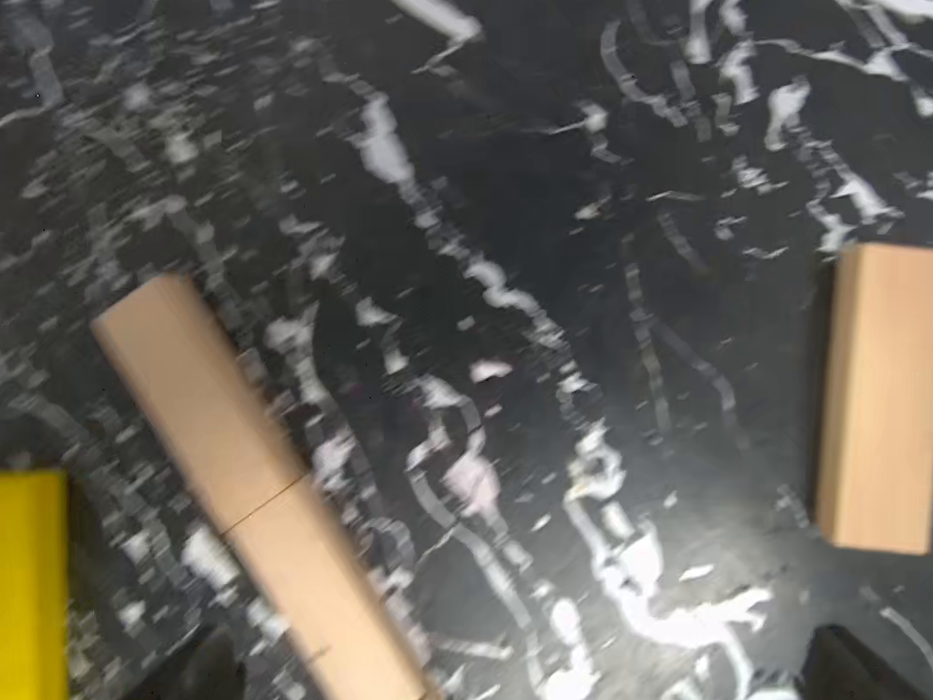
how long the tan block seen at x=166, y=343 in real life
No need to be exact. It comes to about 3 inches.
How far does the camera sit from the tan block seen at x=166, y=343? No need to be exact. 7 inches, roughly.
